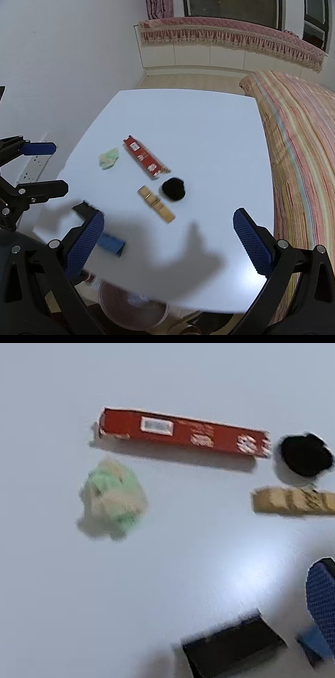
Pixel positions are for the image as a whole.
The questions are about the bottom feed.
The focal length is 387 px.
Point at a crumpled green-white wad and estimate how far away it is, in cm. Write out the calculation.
Pixel: (114, 498)
Edges: (101, 519), (131, 470)
Span in pixels = √((131 − 101)² + (519 − 470)²) = 57 px
Actual span ≈ 2.8 cm
Depth = focal length × actual span ÷ span in pixels = 387 × 2.8 ÷ 57 = 19.0 cm
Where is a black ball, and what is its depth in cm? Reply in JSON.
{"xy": [304, 454], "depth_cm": 20.9}
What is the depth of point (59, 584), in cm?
16.7
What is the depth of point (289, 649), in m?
0.162
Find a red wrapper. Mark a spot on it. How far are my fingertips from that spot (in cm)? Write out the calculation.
Where the fingertips would meet: at (151, 561), depth ≈ 13.1 cm
Red wrapper: at (182, 432), depth ≈ 20.4 cm
Forward = object depth − fingertip depth = 20.4 − 13.1 = 7.3 cm
Right of the fingertips ≈ 1.6 cm
Down from the fingertips ≈ -5.0 cm
Straight-line distance = √(forward² + right² + down²) = √(7.3² + 1.6² + (-5.0)²) = 9.0 cm
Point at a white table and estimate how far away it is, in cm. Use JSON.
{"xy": [34, 362], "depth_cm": 23.5}
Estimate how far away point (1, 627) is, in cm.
15.2
